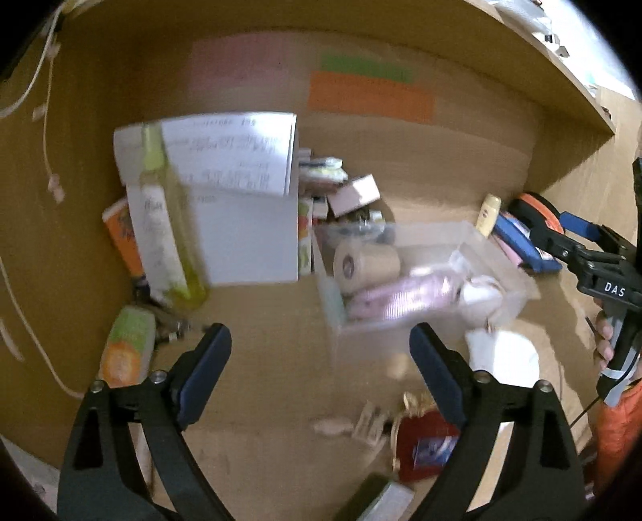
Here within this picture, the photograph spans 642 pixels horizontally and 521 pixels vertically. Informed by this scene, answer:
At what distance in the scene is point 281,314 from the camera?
0.932 ft

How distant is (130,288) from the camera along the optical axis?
25.4 cm

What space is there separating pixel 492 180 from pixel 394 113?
282mm

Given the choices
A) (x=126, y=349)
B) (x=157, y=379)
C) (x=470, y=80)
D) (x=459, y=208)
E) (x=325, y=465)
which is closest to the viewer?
(x=157, y=379)

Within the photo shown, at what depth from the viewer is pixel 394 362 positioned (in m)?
0.23

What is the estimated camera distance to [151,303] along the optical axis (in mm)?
264

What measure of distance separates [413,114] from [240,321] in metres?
0.40

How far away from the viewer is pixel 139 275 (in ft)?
0.86

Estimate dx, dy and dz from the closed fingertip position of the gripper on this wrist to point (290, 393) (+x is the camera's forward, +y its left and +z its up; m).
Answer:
(0.073, 0.028, -0.090)

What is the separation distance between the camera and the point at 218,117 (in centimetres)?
17.3

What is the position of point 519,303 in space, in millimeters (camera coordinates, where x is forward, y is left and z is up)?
(234, -251, -57)

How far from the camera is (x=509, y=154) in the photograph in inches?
15.26

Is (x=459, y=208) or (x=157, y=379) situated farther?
(x=459, y=208)

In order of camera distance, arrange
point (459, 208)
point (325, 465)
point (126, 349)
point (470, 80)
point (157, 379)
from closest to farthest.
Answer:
point (157, 379)
point (325, 465)
point (126, 349)
point (470, 80)
point (459, 208)

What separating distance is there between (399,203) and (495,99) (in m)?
0.31

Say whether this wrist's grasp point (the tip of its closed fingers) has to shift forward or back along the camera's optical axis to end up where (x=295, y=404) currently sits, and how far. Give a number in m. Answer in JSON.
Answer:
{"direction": "forward", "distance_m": 0.065}

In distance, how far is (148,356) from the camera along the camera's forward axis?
0.651 feet

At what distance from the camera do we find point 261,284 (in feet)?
1.06

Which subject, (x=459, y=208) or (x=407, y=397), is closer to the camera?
(x=407, y=397)

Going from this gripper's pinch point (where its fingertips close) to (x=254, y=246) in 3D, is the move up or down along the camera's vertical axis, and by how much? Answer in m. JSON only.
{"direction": "up", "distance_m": 0.050}

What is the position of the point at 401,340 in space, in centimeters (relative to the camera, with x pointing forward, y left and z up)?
(21.8, -7.7, -7.8)

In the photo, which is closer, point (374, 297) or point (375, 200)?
point (374, 297)

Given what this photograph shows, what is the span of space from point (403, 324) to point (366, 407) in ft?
0.27

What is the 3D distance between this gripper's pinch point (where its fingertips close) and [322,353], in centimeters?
12.9

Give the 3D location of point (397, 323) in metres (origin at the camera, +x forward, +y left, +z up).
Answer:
(0.190, -0.063, -0.052)

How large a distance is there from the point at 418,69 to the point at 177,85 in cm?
37.3

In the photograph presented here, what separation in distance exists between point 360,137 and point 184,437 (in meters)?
0.44
